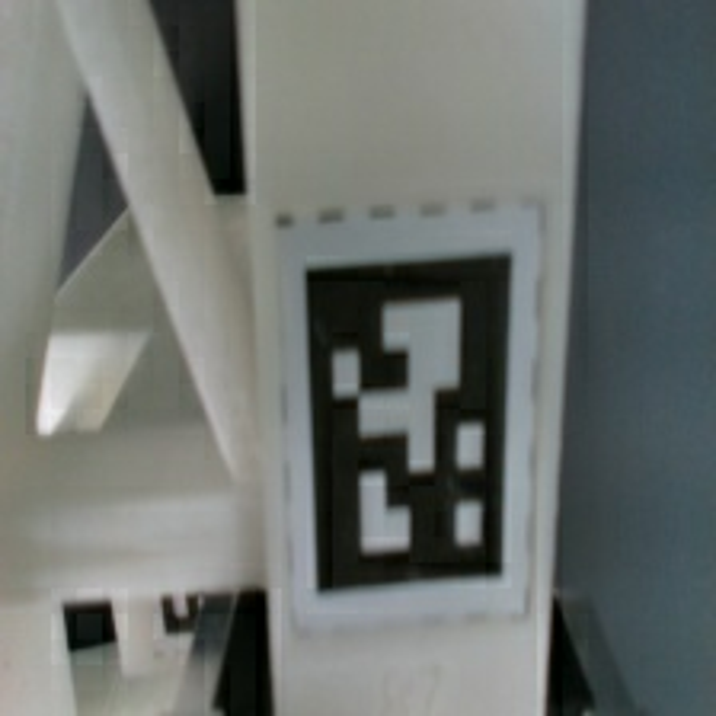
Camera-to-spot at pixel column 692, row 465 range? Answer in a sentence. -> Seen from the camera, the spot at pixel column 692, row 465 lies at a depth of 0.21 meters.
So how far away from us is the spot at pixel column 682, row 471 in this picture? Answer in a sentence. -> The spot at pixel column 682, row 471 has a depth from the camera of 0.21 meters.
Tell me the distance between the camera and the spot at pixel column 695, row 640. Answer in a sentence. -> The range from the camera to the spot at pixel column 695, row 640 is 0.23 meters.
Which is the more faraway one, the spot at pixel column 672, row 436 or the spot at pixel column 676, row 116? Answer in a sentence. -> Checking the spot at pixel column 672, row 436 against the spot at pixel column 676, row 116, the farther from the camera turns out to be the spot at pixel column 672, row 436.
